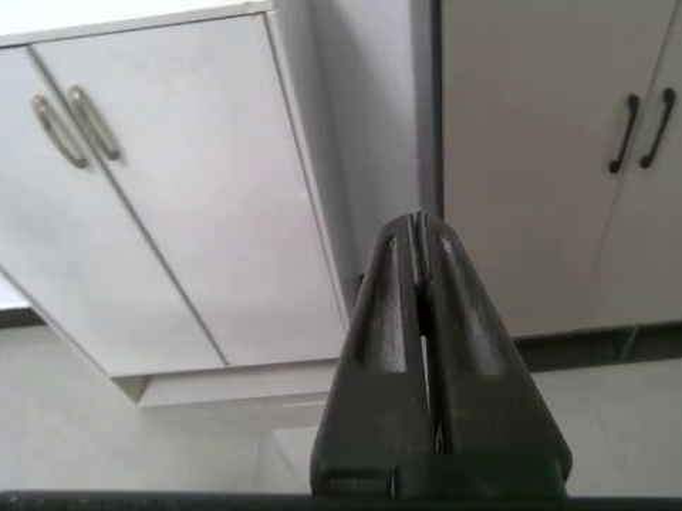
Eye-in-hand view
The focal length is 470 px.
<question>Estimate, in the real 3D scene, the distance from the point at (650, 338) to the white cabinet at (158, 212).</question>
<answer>around 111.2 cm</answer>
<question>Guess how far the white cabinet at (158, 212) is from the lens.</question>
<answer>around 81.2 cm</answer>
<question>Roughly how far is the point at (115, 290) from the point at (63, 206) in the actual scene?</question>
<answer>around 23.1 cm</answer>
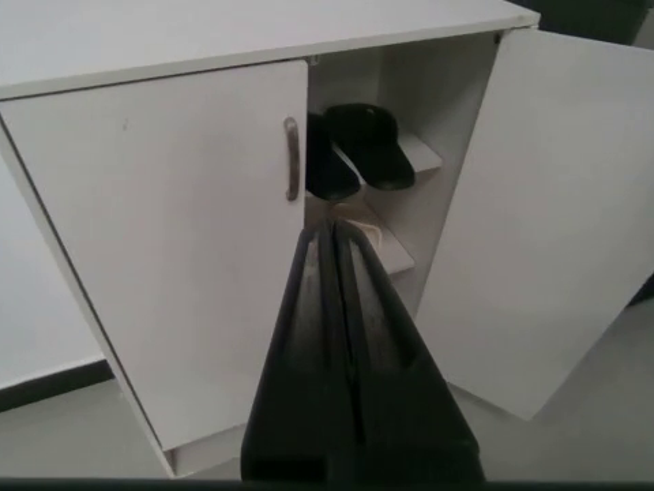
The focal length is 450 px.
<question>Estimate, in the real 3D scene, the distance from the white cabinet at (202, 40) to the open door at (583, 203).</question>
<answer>around 50.1 cm</answer>
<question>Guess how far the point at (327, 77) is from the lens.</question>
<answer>around 80.3 cm</answer>
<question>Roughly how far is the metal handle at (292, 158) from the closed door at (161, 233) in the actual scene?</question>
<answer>around 16.5 cm</answer>
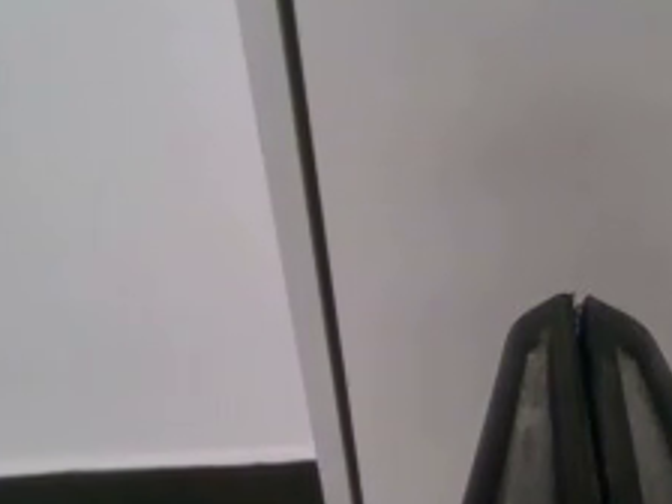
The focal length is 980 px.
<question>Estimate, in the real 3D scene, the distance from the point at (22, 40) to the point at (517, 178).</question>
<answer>around 41.3 cm</answer>
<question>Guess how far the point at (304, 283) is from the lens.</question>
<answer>around 29.0 cm</answer>
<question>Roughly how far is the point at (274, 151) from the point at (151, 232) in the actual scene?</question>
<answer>around 42.3 cm</answer>
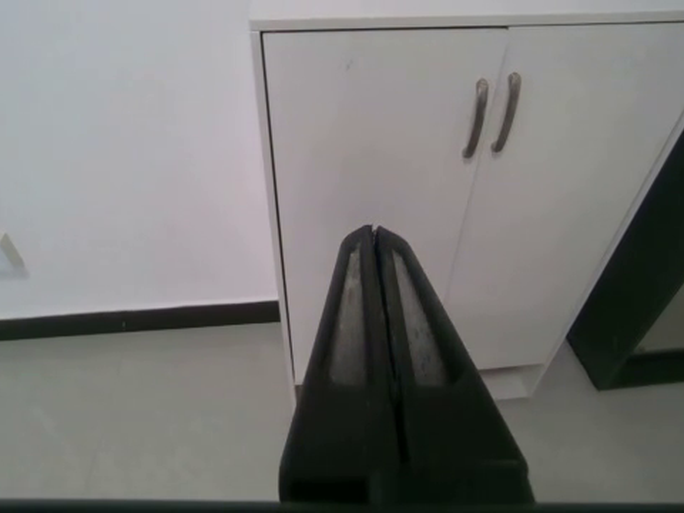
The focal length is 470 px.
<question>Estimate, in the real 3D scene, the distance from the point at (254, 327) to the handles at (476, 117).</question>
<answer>around 86.2 cm</answer>
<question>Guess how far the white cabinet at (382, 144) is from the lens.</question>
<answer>around 59.6 cm</answer>
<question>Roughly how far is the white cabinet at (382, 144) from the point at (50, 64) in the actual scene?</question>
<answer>around 60.5 cm</answer>
